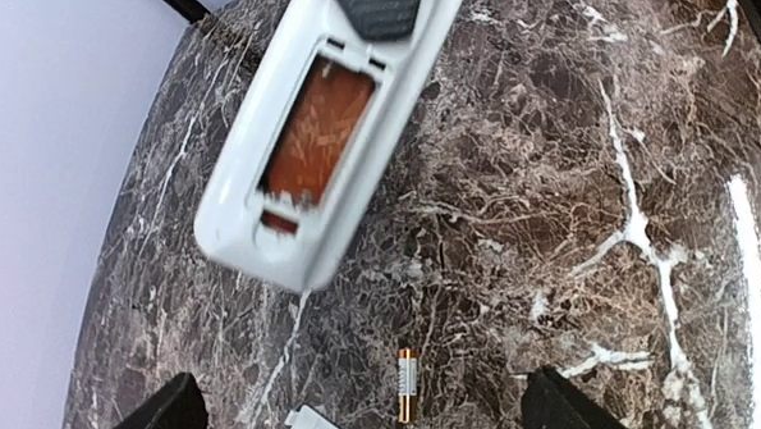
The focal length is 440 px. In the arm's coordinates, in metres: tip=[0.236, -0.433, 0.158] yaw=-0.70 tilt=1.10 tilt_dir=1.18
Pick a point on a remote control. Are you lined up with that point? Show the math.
Remote control: at (340, 112)
Going straight down, the gripper lands at: (511, 401)
Error right in the image ~ 0.000 m
Error up in the image ~ 0.078 m
Image right, in the arm's axes = (cos(yaw), sin(yaw)) = (cos(-0.70), sin(-0.70)) = (0.765, -0.644)
Image up, in the arm's axes = (-sin(yaw), cos(yaw)) = (0.644, 0.765)
Move = error right * image right + error up * image up = 0.000 * (0.765, -0.644) + 0.078 * (0.644, 0.765) = (0.050, 0.060) m
Goal = tip + move = (0.236, -0.433) + (0.050, 0.060) = (0.286, -0.373) m
Length of the move = sqrt(0.050**2 + 0.060**2) = 0.078 m
Lined up (within 0.02 m)? 0.078 >= 0.02, so no
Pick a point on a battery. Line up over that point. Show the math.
Battery: at (404, 386)
Going straight down, the gripper lands at: (511, 401)
Error right in the image ~ -0.059 m
Error up in the image ~ 0.016 m
Image right, in the arm's axes = (cos(yaw), sin(yaw)) = (cos(-0.70), sin(-0.70)) = (0.765, -0.644)
Image up, in the arm's axes = (-sin(yaw), cos(yaw)) = (0.644, 0.765)
Move = error right * image right + error up * image up = -0.059 * (0.765, -0.644) + 0.016 * (0.644, 0.765) = (-0.035, 0.050) m
Goal = tip + move = (0.236, -0.433) + (-0.035, 0.050) = (0.201, -0.383) m
Length of the move = sqrt((-0.035)**2 + 0.050**2) = 0.061 m
Lined up already (within 0.02 m)? 0.061 >= 0.02, so no
